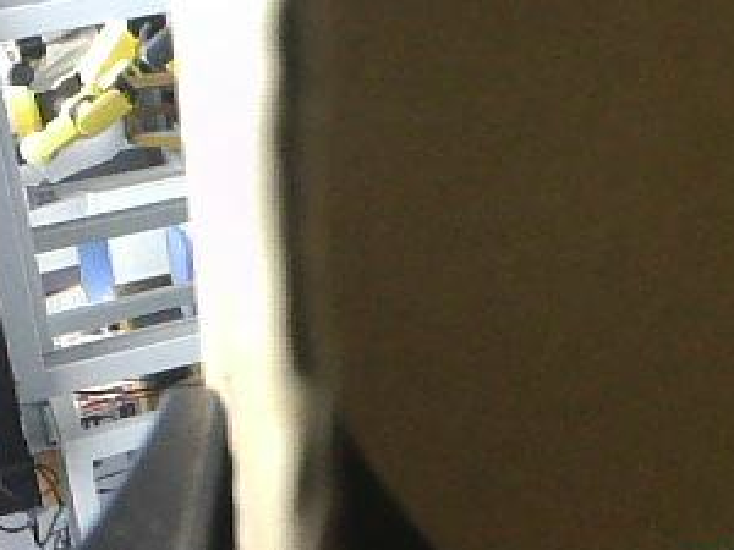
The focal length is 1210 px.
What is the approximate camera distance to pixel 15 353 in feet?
6.465

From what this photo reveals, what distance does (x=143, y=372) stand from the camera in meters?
2.133

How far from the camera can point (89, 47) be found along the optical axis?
141.74 inches

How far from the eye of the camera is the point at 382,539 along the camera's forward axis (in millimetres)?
89

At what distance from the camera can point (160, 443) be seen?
10.2 cm

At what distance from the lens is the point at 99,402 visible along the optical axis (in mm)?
2272

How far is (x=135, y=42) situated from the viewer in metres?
3.647
